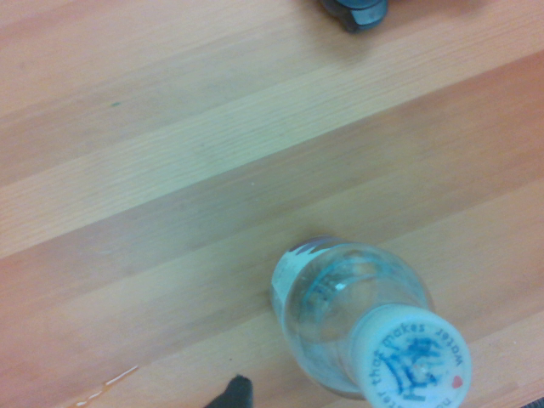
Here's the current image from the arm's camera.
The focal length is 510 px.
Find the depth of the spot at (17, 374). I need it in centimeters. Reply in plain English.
The spot at (17, 374) has a depth from the camera of 33cm.
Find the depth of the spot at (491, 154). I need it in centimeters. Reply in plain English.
The spot at (491, 154) has a depth from the camera of 37cm.
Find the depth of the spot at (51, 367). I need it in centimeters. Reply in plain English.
The spot at (51, 367) has a depth from the camera of 33cm.
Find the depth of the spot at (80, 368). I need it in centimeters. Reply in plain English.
The spot at (80, 368) has a depth from the camera of 33cm.
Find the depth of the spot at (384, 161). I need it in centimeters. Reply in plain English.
The spot at (384, 161) has a depth from the camera of 36cm.
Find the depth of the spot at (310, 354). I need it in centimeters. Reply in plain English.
The spot at (310, 354) has a depth from the camera of 21cm.
